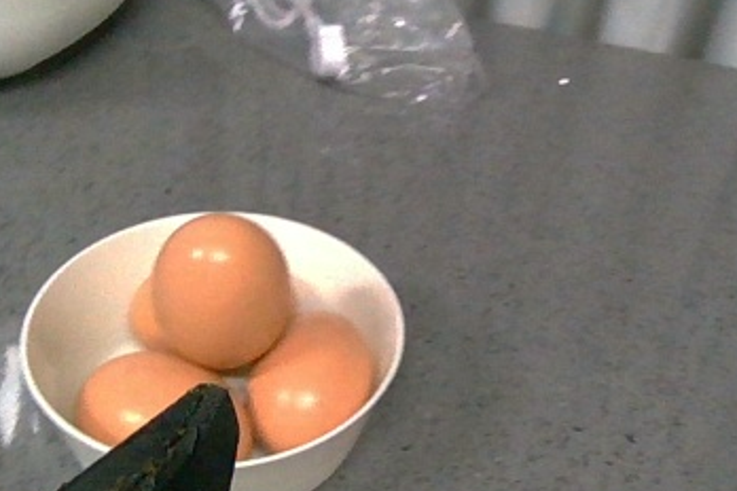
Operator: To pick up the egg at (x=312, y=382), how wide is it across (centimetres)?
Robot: I'd put it at 4.6 centimetres.
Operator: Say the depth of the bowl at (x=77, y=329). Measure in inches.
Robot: That's 11.1 inches.
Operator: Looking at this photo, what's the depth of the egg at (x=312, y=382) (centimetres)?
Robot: 26.8 centimetres.
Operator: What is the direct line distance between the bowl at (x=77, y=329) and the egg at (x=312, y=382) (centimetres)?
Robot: Around 8.5 centimetres.
